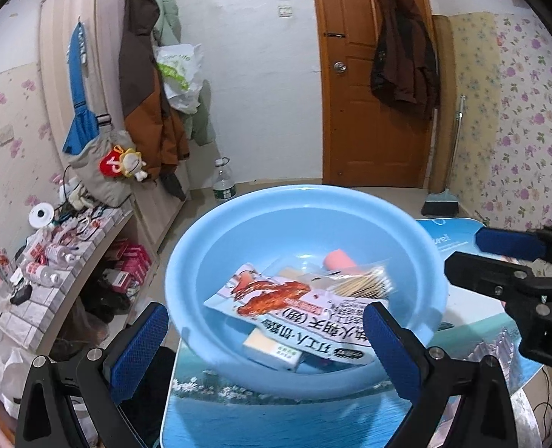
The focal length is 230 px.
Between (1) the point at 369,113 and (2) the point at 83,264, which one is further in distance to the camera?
(1) the point at 369,113

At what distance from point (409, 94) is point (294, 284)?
1455 millimetres

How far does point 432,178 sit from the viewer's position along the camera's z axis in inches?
59.83

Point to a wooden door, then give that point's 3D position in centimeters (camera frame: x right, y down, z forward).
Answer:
(367, 96), at (62.0, -85.9, 130.0)

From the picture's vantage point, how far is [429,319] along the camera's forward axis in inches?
4.83

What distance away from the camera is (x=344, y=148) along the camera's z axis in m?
1.52

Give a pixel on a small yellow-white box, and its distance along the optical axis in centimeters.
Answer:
(272,352), 15.3 centimeters

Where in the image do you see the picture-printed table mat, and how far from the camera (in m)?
(266, 426), 0.142 m

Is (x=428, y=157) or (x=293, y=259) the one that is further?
(x=428, y=157)

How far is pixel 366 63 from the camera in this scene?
116.8 cm

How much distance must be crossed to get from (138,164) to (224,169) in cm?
79.4

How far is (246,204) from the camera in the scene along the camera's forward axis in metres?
0.29

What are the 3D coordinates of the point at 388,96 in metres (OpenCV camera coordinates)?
(0.743, -0.840, 1.228)

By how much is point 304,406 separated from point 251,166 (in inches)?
61.92

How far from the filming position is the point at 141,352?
0.231 ft

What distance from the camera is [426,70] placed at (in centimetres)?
98.9

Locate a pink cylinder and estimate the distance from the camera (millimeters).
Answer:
[338,262], 274 millimeters

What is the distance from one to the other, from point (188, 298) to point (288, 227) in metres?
0.17

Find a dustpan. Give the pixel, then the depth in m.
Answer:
(440, 203), 1.275 m

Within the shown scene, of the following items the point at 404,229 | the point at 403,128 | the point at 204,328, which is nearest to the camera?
the point at 204,328

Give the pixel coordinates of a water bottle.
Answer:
(224, 184)

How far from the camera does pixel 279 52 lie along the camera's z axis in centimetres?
115.4

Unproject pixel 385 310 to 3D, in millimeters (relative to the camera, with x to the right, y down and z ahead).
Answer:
(51, 39, 93)
